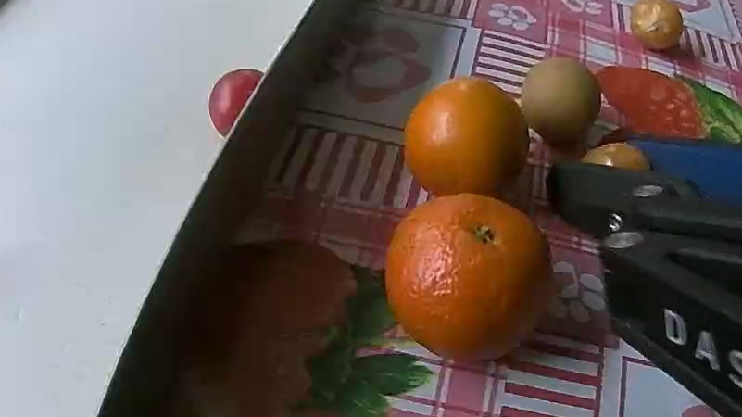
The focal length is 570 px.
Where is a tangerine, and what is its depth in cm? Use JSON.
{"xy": [464, 263], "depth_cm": 11.9}
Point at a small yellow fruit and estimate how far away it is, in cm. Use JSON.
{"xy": [655, 20], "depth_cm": 20.1}
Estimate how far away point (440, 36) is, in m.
0.204
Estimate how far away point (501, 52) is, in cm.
20.2
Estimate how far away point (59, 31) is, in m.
0.186
